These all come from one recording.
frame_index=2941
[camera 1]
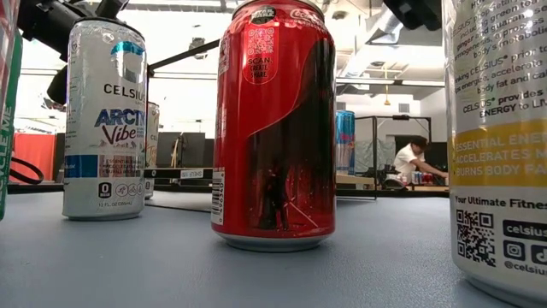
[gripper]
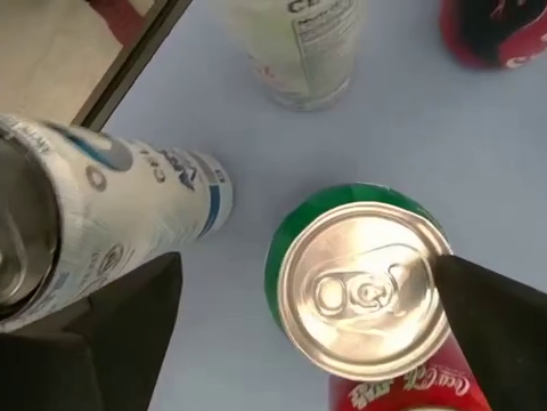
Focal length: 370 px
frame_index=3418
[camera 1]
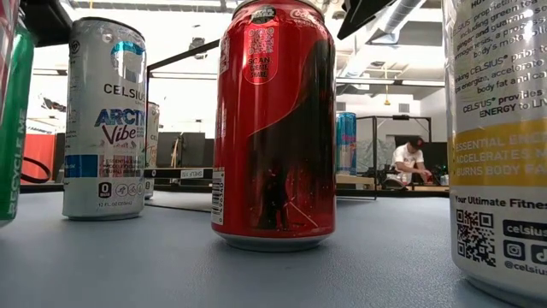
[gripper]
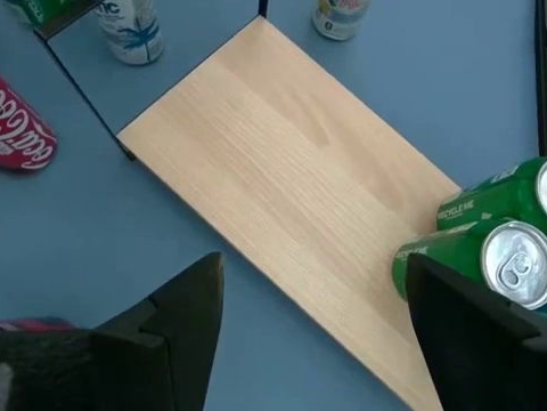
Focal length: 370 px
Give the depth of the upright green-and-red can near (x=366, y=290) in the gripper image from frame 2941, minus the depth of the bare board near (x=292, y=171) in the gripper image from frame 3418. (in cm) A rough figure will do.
-23 centimeters
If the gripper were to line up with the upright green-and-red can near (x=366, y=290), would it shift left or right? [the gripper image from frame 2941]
right
